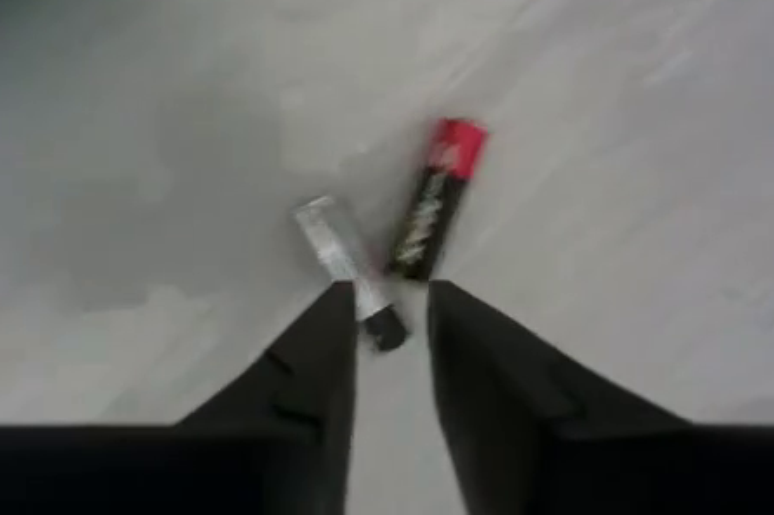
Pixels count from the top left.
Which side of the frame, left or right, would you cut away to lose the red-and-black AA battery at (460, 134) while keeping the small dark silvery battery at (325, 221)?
Right
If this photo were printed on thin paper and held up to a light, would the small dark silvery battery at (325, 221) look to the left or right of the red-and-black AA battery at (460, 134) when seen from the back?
Right
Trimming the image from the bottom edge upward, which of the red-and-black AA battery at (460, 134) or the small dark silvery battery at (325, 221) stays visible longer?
The red-and-black AA battery
